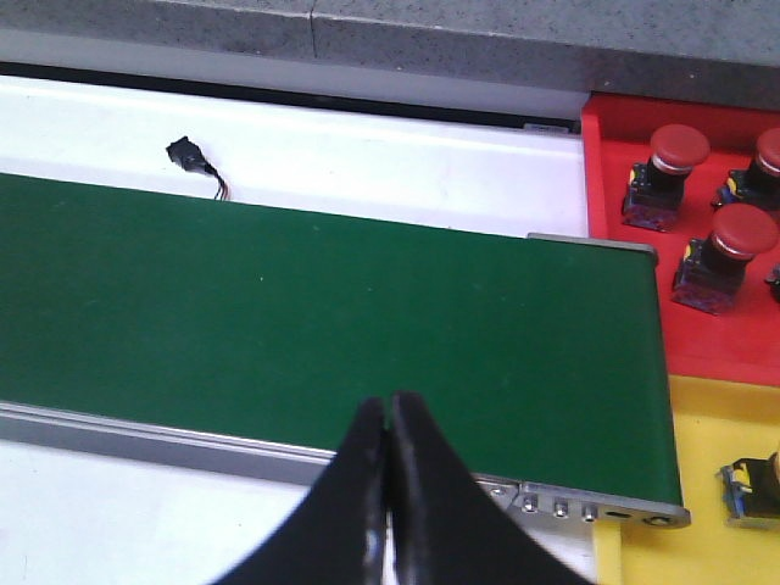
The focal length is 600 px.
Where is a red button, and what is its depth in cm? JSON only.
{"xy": [678, 145], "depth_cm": 40.1}
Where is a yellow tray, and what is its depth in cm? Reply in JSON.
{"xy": [726, 421], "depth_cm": 37.4}
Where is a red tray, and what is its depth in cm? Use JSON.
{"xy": [733, 346], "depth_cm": 40.3}
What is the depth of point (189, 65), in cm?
51.2
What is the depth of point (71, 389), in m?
0.313
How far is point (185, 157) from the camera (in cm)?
48.3
